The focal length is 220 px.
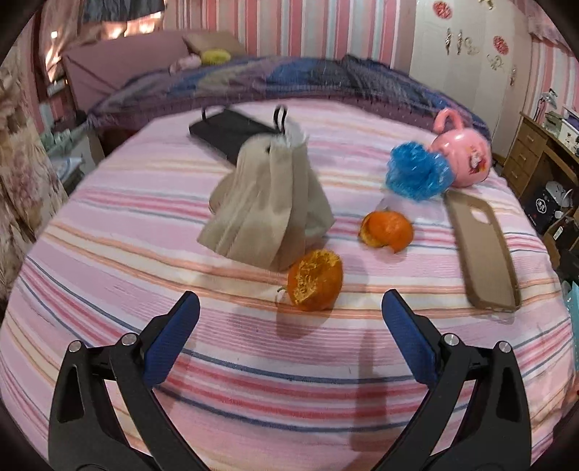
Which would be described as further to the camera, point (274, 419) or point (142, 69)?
point (142, 69)

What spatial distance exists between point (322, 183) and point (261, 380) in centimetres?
18.3

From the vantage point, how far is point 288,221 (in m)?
0.132

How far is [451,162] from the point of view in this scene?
8.13 inches

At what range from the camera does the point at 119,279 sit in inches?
5.33

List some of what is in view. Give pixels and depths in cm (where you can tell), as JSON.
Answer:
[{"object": "crumpled brown paper bag", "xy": [268, 207], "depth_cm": 13.1}, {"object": "tan phone case", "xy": [481, 254]}, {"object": "pink striped blanket", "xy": [109, 275], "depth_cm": 13.6}, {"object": "blue plastic wad", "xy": [418, 176], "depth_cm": 18.5}, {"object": "black wallet", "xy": [228, 132], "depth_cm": 27.1}, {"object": "pink mug", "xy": [465, 158], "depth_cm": 19.4}]

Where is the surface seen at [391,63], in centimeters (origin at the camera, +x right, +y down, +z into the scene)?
(118.3, -192.9, 185.6)

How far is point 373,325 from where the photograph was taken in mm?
122

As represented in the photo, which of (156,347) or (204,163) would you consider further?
(204,163)

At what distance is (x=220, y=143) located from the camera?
0.845 feet

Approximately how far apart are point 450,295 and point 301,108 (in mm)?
339

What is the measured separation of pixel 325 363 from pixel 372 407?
40 millimetres

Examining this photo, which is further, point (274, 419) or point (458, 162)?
point (458, 162)

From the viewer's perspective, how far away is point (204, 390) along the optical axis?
9.3 cm

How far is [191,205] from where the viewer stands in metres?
0.195

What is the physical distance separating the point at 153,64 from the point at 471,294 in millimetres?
2189

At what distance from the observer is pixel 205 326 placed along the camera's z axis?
120 millimetres

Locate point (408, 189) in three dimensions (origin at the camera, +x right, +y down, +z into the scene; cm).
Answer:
(12.1, -4.2, 20.1)
